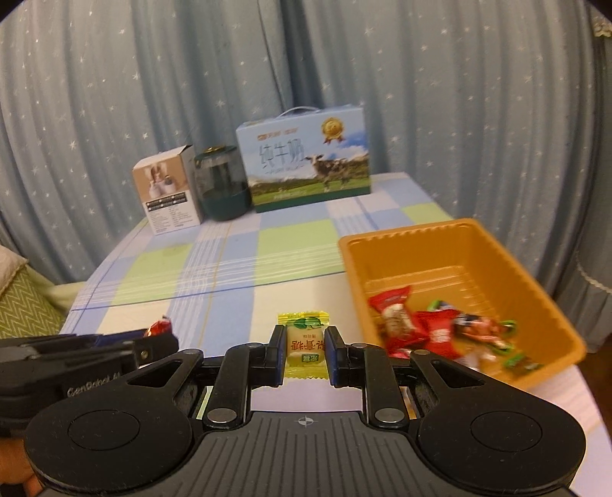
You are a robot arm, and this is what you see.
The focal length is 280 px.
### Depth reading at the yellow wrapped candy seen at (305, 344)? Measure in cm. Tell me briefly.
I'd say 13.2 centimeters.

### the depth at pixel (247, 292)? Measure in cm. Tell me briefly.
It's 42.8 centimeters away.

### Measure the straight-line distance from pixel (375, 148) to the orange tray seen at (406, 233). Measure in cm. Tell me briefly.
Roughly 50.5 centimeters in a straight line.

### Based on this photo, what's the distance between the red candy seen at (159, 328) and the yellow wrapped candy seen at (305, 344)? Measure in cm. Tell me briefly.
It's about 11.3 centimeters.

### What's the front-to-back distance from pixel (337, 274) to pixel (111, 125), relative to the camera? Measure in cm. Tell me briefly.
About 24.4 centimeters.

### Distance between pixel (111, 125) and pixel (287, 453) please
Measure in cm. Tell me briefly.
My estimate is 100.1 centimeters.

### Between the red candy seen at (159, 328) and the orange tray seen at (406, 233), which is at greater depth? Tell me briefly.
the orange tray

